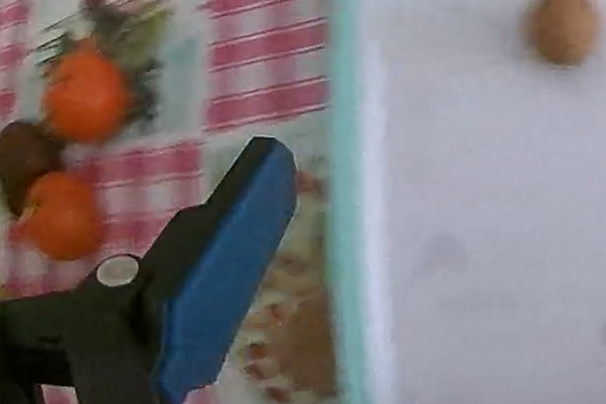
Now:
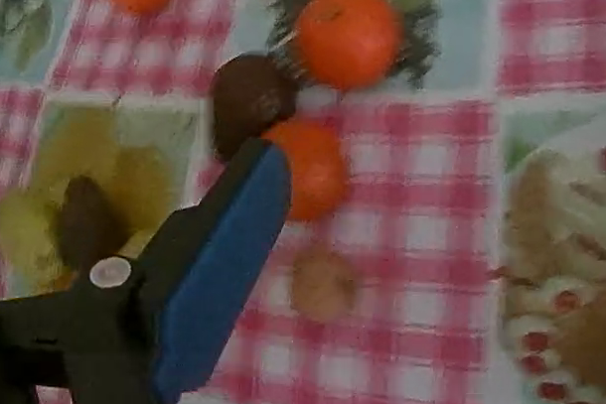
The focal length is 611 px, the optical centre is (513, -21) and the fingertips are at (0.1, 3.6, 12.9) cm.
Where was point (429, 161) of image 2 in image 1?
[158, 198]
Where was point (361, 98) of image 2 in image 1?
[110, 148]
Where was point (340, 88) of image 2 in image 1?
[92, 142]
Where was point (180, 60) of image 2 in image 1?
out of view
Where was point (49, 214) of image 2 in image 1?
out of view
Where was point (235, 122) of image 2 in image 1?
[15, 183]
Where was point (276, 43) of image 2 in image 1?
[45, 109]
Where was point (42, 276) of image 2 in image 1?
out of view
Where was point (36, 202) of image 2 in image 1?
out of view
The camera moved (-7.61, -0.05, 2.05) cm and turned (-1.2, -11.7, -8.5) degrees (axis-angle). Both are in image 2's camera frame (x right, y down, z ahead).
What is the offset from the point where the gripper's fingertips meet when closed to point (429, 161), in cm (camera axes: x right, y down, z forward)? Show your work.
In image 1: (158, 198)
Lens distortion: too large to triangulate
Depth ~ 20.3 cm
Right of the camera ~ -2.9 cm
Down from the camera ~ 6.3 cm
Offset = (right, down, depth) - fingertips = (-2.9, 6.3, 20.3) - (0.1, 3.6, 12.9) = (-3.0, 2.7, 7.4) cm
Between the fingers? no
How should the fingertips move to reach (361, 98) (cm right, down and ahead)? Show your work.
In image 1: (110, 148)
Lens distortion: too large to triangulate
Depth ~ 22.1 cm
Right of the camera ~ -5.7 cm
Down from the camera ~ 4.5 cm
Offset = (right, down, depth) - fingertips = (-5.7, 4.5, 22.1) - (0.1, 3.6, 12.9) = (-5.8, 0.9, 9.2) cm
Between the fingers? no
